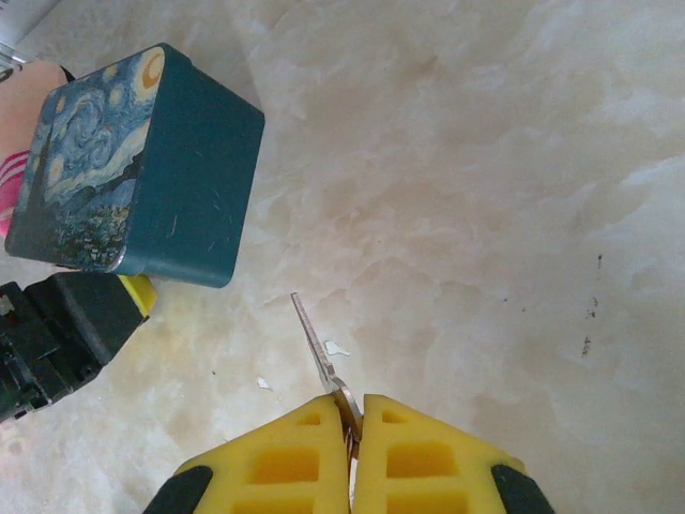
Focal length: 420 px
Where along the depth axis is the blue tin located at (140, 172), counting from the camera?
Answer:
About 0.216 meters
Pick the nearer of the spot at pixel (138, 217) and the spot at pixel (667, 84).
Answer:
The spot at pixel (667, 84)
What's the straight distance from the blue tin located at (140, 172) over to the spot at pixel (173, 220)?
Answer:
About 0.030 meters
